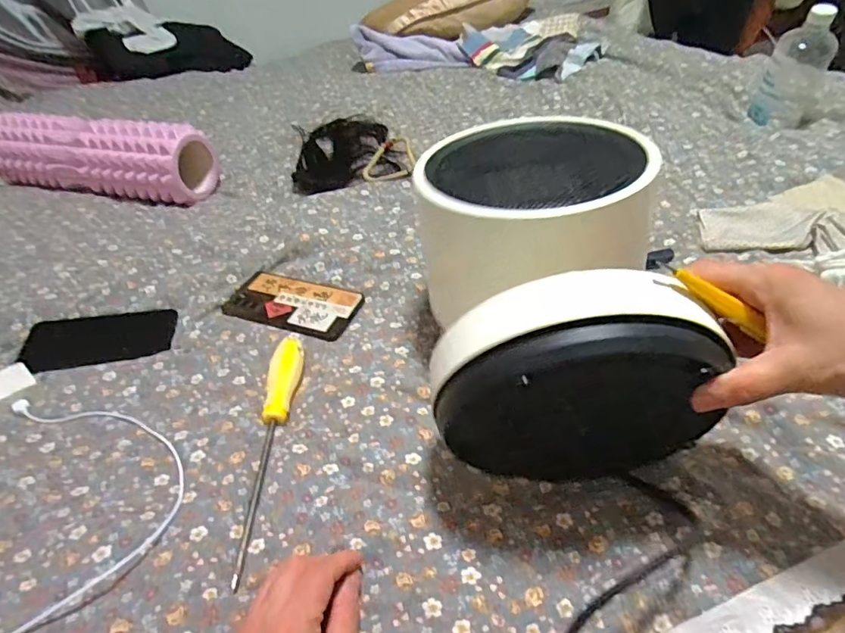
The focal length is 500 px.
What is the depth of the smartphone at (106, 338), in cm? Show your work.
Edges: (19, 352), (175, 331)
Physical size parallel to the image plane ~ 18.0 cm
Size in pixels = sqrt((175 - 19)**2 + (352 - 331)**2) = 157 px
Distance = focal length * physical size / size in pixels = 500 * 18.0 / 157 = 57.3 cm
